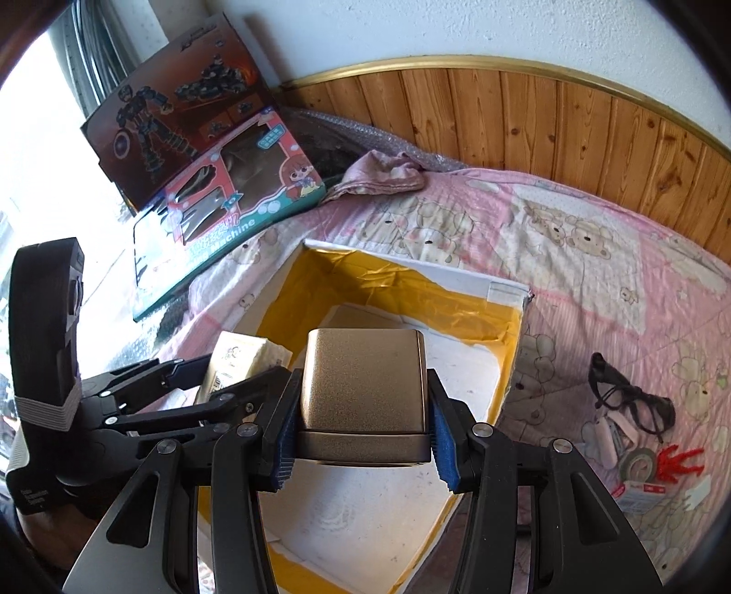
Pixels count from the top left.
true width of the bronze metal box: 4.5 centimetres
